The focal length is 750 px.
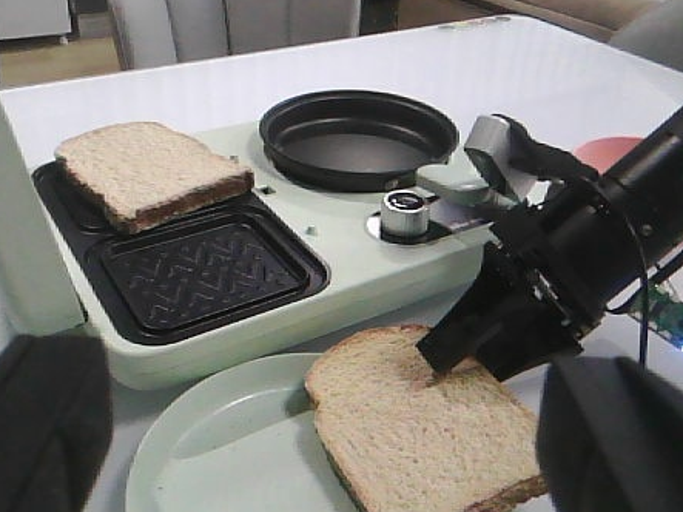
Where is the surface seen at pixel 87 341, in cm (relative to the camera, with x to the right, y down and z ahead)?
(-3.4, 1.1, 10.0)

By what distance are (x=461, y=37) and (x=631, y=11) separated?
585 millimetres

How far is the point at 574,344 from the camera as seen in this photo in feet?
1.401

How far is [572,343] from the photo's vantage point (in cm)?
42.6

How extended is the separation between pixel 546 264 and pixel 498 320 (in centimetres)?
4.1

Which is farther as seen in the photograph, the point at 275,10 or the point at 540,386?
the point at 275,10

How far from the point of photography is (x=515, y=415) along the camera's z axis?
16.16 inches

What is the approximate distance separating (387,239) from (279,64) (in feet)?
1.734

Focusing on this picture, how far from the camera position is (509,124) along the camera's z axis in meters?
0.418

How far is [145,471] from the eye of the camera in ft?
1.308

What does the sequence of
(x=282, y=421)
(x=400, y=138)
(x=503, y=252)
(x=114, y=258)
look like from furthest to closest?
(x=400, y=138) > (x=114, y=258) > (x=282, y=421) > (x=503, y=252)

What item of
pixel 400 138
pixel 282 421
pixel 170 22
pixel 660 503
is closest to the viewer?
pixel 660 503

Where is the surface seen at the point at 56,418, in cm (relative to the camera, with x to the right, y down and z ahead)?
(-3.2, 1.8, 8.5)

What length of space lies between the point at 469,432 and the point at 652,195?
155 mm

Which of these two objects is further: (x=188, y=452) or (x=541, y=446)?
(x=188, y=452)

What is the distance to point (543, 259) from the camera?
0.391 m

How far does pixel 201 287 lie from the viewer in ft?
1.523

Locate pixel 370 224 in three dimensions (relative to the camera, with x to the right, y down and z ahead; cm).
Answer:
(2.0, -2.2, 52.1)

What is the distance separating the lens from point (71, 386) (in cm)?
9.1

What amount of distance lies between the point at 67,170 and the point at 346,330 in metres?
0.235

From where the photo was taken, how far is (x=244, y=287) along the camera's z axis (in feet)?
1.532

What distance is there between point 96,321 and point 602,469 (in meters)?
0.377

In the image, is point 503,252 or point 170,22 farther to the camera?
point 170,22
